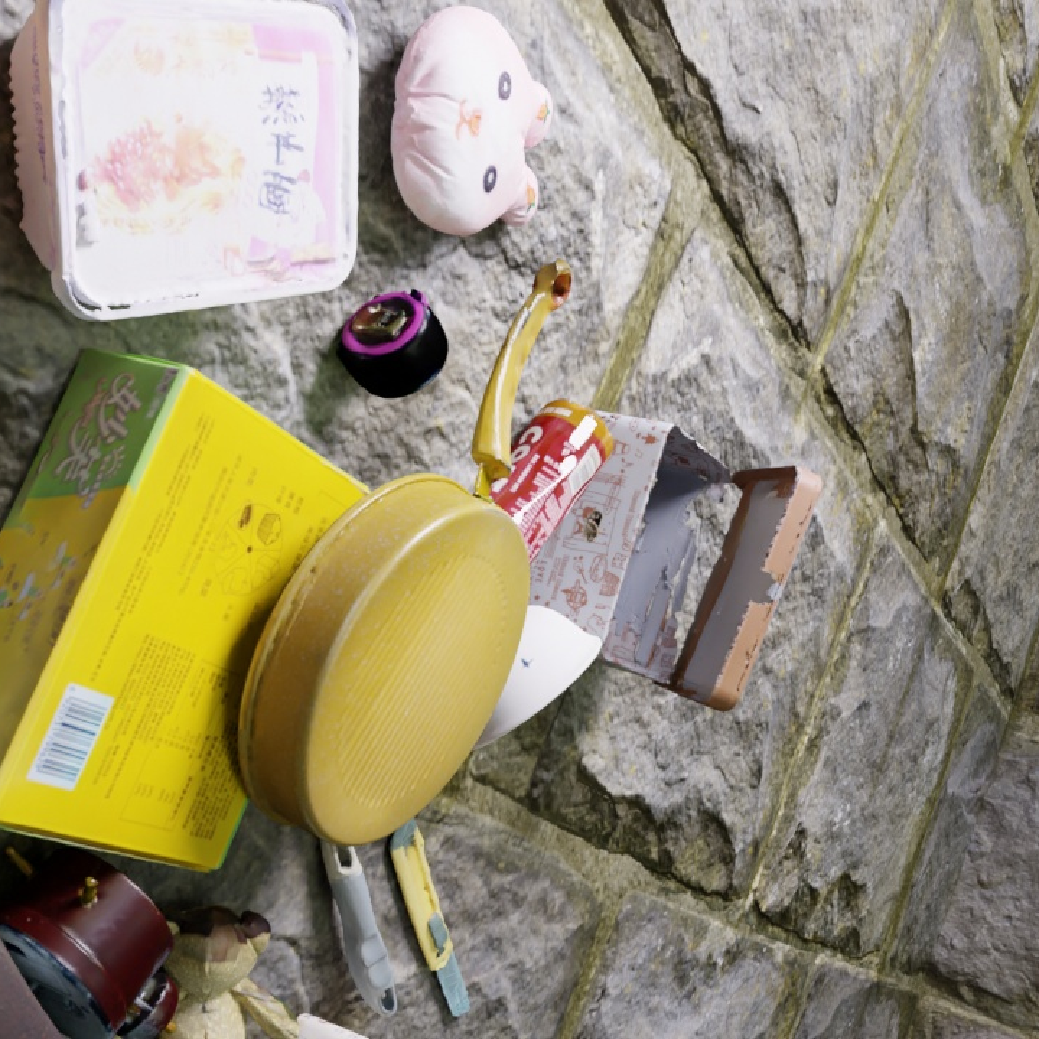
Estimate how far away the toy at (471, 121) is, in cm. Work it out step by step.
Opposite edges: (468, 5), (468, 236)
Actual size across the view ≈ 13.2 cm
Size in pixels = 236 − 5 = 231 px
Focal length ≈ 1320 px
Depth = focal length × actual size ÷ size in pixels = 1320 × 13.2 ÷ 231 = 75.4 cm
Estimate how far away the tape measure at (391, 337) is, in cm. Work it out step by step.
Opposite edges: (350, 376), (435, 313)
Actual size across the view ≈ 5.8 cm
Size in pixels = √((435 − 350)² + (376 − 313)²) = 106 px
Depth = focal length × actual size ÷ size in pixels = 1320 × 5.8 ÷ 106 = 72.2 cm
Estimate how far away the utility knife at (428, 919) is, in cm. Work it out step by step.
Opposite edges: (400, 827), (456, 1018)
Actual size across the view ≈ 14.0 cm
Size in pixels = √((456 − 400)² + (1018 − 827)²) = 199 px
Depth = focal length × actual size ÷ size in pixels = 1320 × 14.0 ÷ 199 = 92.9 cm
